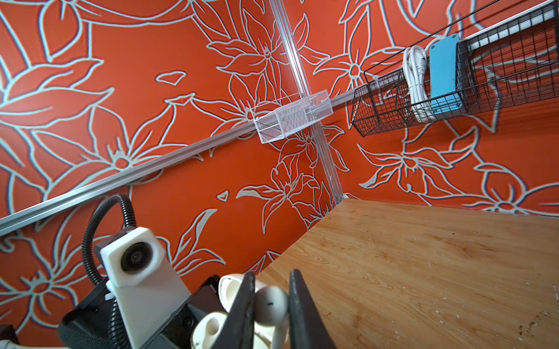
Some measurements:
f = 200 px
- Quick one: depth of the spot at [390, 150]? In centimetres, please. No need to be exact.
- Roughly 67 cm
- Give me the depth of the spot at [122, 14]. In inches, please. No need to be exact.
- Roughly 21 in
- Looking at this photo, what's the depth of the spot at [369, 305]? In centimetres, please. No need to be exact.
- Roughly 40 cm
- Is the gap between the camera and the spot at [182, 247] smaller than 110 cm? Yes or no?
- Yes
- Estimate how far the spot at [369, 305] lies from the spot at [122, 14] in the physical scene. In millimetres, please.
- Roughly 897 mm
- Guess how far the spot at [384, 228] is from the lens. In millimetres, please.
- Roughly 595 mm
